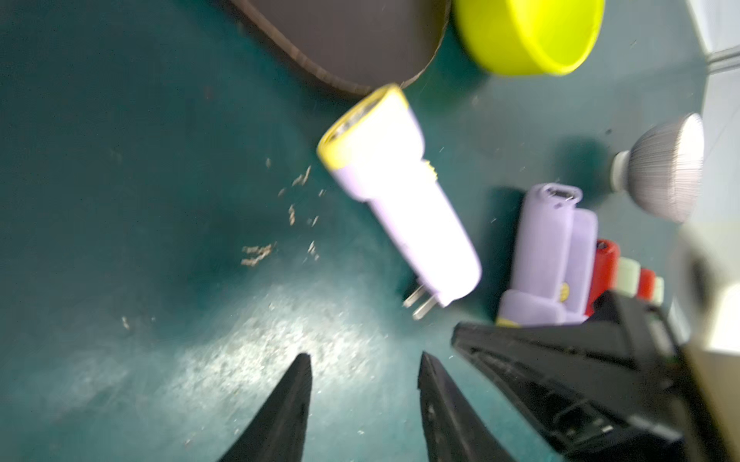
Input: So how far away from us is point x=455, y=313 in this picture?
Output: 20.2 cm
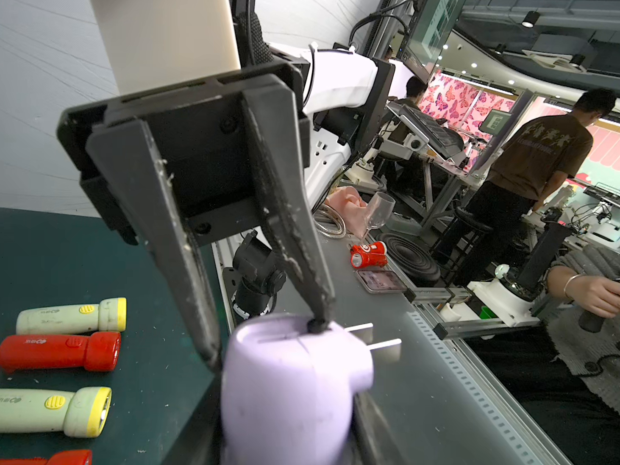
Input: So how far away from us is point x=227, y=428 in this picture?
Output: 7.0 cm
